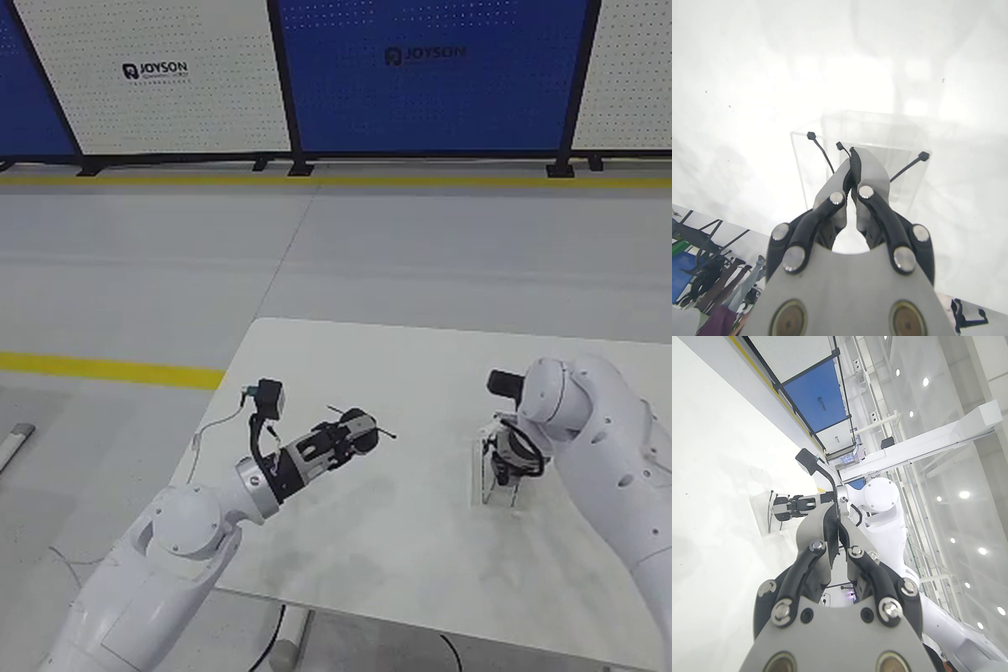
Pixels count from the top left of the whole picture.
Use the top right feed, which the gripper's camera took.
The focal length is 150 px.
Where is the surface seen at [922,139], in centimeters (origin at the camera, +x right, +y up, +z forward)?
(7.2, 2.5, 11.4)

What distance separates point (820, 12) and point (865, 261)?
5.81 inches

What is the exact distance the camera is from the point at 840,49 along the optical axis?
0.098 metres

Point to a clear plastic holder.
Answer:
(801,165)

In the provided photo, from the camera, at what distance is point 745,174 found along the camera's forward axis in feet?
0.769

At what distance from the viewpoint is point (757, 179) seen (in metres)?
0.231

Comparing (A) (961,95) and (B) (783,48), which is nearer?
(A) (961,95)

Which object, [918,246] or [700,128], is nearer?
[918,246]

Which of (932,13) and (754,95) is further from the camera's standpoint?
(754,95)

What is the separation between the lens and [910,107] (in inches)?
4.09

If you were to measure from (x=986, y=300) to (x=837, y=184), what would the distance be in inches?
13.07

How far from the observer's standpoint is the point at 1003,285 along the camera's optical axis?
180 millimetres

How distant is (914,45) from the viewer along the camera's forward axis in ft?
0.270

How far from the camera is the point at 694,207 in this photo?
0.377 metres

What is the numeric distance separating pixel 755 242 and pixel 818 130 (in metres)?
3.350

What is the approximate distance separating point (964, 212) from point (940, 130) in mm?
99

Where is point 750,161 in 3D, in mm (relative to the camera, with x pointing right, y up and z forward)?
(-121, 10, 211)

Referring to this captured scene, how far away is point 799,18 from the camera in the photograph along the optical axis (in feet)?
0.316
